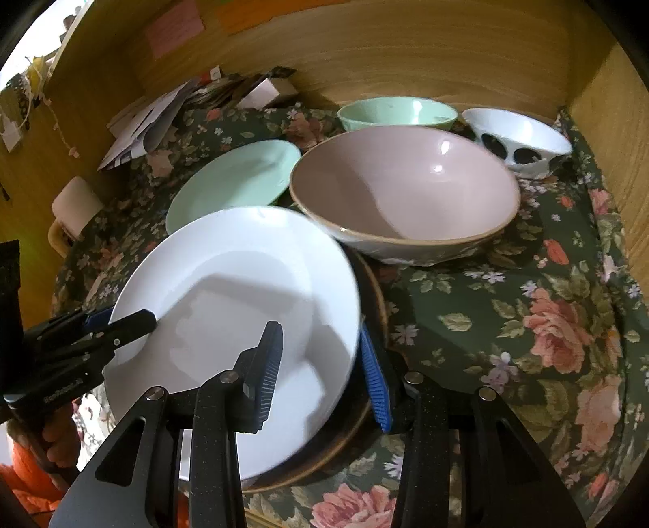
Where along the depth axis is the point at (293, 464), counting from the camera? roughly 9.3 cm
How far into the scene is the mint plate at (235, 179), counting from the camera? roughly 30.0 cm
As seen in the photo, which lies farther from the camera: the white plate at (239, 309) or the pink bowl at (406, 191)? the pink bowl
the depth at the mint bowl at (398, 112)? roughly 29.1 cm
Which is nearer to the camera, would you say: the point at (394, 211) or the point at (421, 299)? the point at (421, 299)
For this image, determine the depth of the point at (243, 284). roughly 15.9 cm
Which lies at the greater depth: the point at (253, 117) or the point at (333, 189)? the point at (253, 117)
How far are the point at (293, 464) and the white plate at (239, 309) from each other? roughly 9.6 cm
